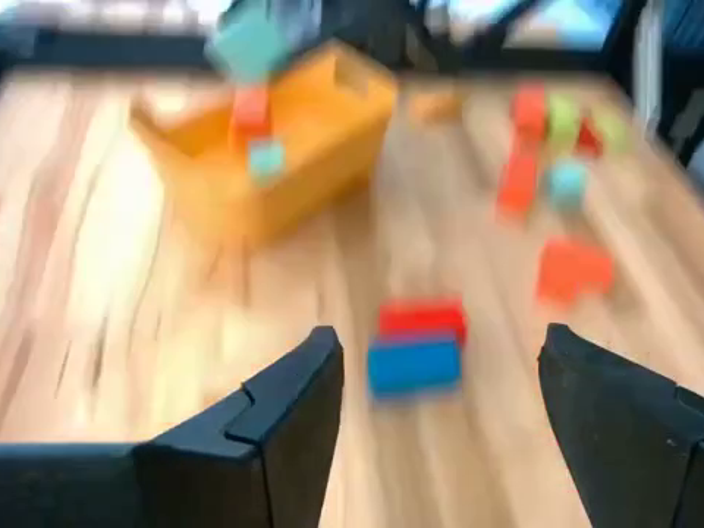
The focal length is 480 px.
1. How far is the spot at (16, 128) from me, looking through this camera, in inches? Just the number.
18.7
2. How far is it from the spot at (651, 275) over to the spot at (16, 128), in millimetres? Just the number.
610
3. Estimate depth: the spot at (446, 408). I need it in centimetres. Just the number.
32.6
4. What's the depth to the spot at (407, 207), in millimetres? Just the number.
447
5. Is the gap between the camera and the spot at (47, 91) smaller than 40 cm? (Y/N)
N.
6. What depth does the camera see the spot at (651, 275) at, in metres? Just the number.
0.414
